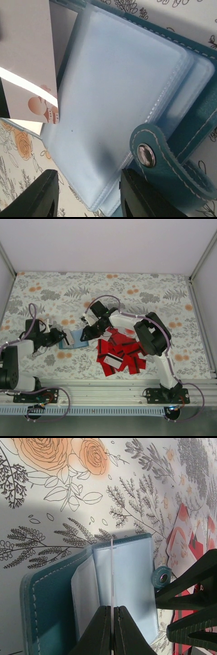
the point at (116, 116) z distance from camera: 92 mm
distance to the point at (102, 119) minus distance to the point at (213, 100): 24 mm
the point at (189, 205) depth (from camera): 71 mm
the point at (119, 29) distance from viewpoint: 86 mm
the point at (109, 190) z distance from camera: 99 mm
